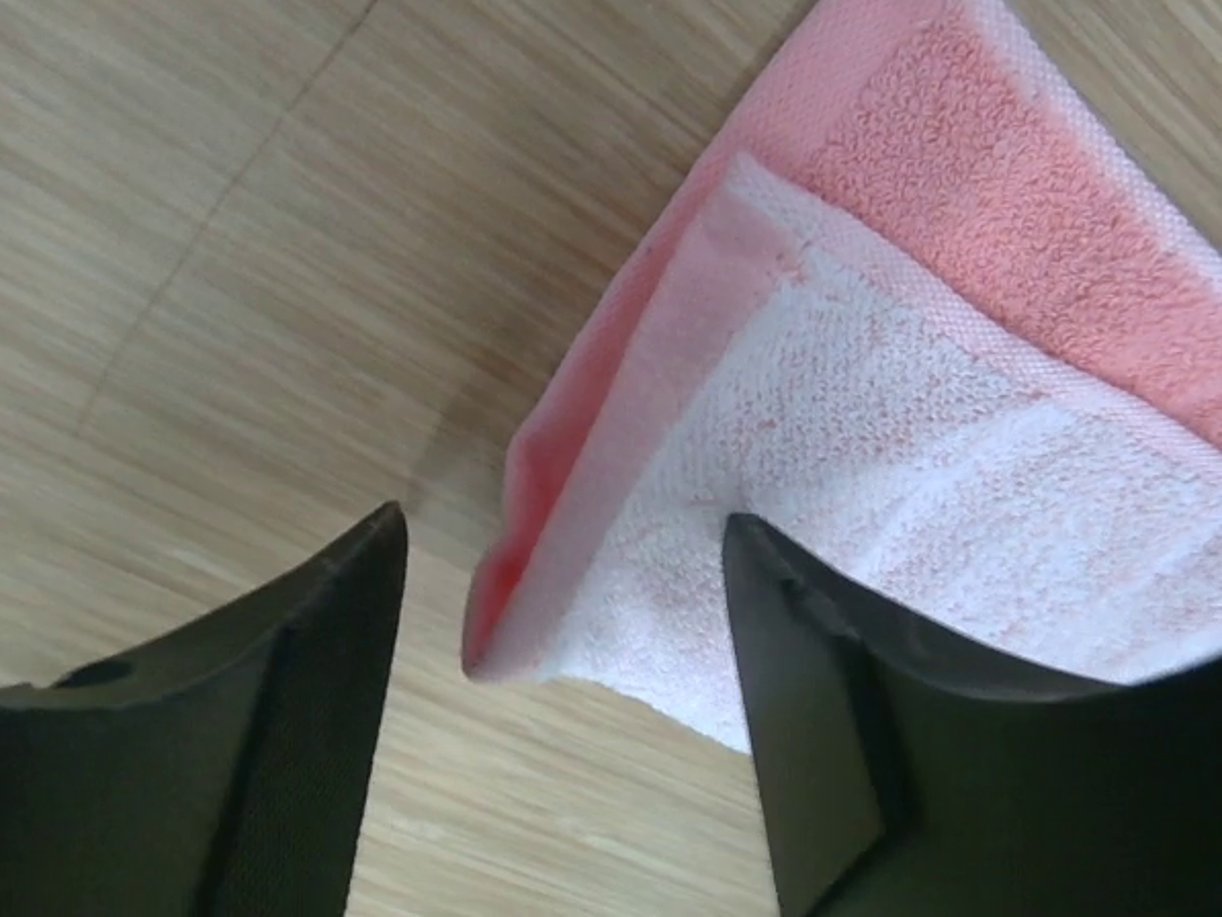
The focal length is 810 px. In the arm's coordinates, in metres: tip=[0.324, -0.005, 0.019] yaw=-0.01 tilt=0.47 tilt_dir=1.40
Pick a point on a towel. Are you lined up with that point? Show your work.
Towel: pixel (911, 107)
Going straight down, the gripper lands at: (571, 528)
Offset right in the picture ≈ 0.055 m
Offset up in the picture ≈ 0.074 m
Picture right, in the arm's axes = (cos(yaw), sin(yaw)) = (cos(-0.01), sin(-0.01)) = (1.000, -0.010)
Picture up, in the arm's axes = (-sin(yaw), cos(yaw)) = (0.010, 1.000)
Move = offset right · picture right + offset up · picture up = 0.055 · (1.000, -0.010) + 0.074 · (0.010, 1.000) = (0.056, 0.073) m
Goal = tip + move = (0.324, -0.005) + (0.056, 0.073) = (0.380, 0.068) m
Distance to move = √(0.056² + 0.073²) = 0.092 m
Lined up (within 0.02 m)? 0.092 ≥ 0.02, so no
